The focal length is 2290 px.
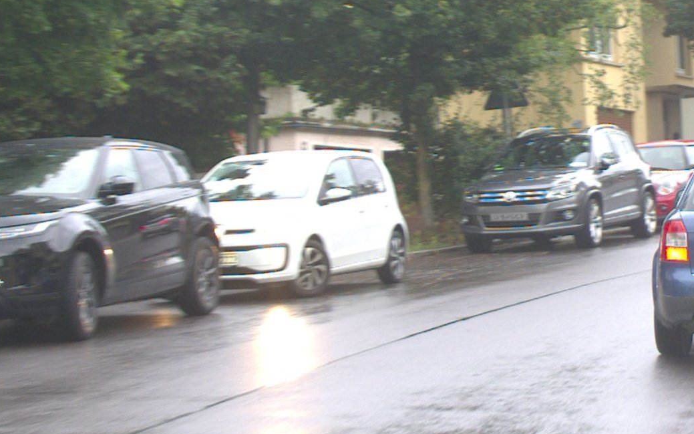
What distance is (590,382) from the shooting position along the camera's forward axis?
1395 centimetres

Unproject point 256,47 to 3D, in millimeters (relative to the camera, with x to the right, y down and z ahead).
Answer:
(-1248, -2330, 31843)

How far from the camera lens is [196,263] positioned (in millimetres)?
19767

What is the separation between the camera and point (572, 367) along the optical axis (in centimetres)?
1464

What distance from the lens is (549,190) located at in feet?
99.8

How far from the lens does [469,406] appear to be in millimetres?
12703

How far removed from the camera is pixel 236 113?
35382 millimetres

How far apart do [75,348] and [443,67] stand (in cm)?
1633

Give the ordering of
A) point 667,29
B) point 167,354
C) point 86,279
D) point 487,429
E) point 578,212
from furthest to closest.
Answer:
1. point 667,29
2. point 578,212
3. point 86,279
4. point 167,354
5. point 487,429

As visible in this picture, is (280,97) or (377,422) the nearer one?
(377,422)

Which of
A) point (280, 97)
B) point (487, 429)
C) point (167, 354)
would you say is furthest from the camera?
point (280, 97)

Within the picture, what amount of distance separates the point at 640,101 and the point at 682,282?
3795cm

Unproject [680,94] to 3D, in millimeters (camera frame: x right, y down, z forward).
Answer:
(8224, -3001, 56138)

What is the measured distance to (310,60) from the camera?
33.6 m

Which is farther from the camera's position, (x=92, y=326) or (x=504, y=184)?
(x=504, y=184)

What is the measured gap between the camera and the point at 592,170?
3088 centimetres

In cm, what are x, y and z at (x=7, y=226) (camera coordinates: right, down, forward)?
(-256, 7, 1742)

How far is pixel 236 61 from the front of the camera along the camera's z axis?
116 ft

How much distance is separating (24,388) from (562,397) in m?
3.42

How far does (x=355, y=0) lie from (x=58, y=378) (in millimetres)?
17116

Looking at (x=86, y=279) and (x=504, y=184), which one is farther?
(x=504, y=184)

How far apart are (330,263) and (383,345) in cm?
638

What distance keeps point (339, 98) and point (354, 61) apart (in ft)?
2.58
